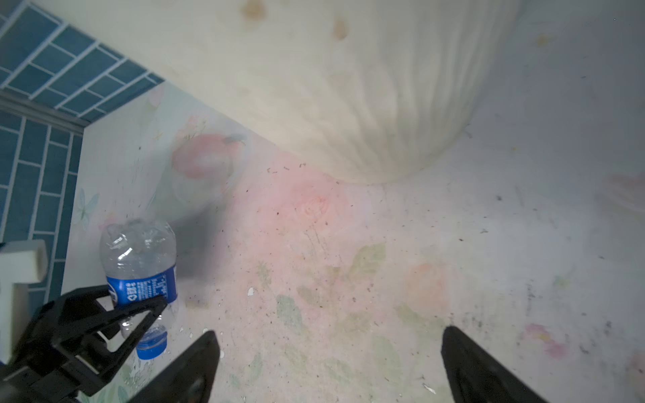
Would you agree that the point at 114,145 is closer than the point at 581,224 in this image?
No

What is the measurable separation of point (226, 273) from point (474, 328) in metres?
0.312

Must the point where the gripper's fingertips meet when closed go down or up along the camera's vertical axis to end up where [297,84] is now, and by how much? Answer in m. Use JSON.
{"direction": "up", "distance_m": 0.097}

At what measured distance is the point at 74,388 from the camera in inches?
7.74

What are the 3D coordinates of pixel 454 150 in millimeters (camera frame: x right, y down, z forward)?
(134, -56, 236)

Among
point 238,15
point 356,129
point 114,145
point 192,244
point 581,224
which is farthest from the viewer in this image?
point 114,145

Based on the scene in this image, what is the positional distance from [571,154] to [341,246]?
0.226 metres

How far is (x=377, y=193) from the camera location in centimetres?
26.3

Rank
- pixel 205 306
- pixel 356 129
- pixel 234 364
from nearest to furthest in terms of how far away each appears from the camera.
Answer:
pixel 356 129 → pixel 234 364 → pixel 205 306

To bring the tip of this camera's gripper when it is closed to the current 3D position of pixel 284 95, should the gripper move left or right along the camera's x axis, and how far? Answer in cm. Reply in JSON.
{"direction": "left", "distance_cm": 1.8}

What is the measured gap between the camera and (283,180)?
0.321m

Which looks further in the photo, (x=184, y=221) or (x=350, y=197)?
(x=184, y=221)

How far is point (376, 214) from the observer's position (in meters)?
0.259

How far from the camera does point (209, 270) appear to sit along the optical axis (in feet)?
1.156

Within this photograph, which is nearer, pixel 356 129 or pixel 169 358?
pixel 356 129

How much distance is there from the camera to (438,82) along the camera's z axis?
118mm

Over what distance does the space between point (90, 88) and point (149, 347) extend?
1.952 feet

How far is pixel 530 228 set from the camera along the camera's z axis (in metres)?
0.201

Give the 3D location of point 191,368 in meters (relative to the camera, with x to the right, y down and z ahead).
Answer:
(-0.045, 0.050, 0.077)

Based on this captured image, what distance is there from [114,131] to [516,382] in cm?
77.1

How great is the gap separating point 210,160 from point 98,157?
15.90 inches

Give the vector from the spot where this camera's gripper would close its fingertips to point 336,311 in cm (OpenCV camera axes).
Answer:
(1.2, 6.0, 16.6)

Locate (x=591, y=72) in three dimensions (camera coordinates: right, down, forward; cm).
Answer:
(23.5, -11.3, 20.0)

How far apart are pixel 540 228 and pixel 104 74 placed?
784 mm

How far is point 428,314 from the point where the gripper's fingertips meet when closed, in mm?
169

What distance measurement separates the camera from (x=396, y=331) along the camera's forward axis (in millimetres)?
232

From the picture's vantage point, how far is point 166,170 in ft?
1.445
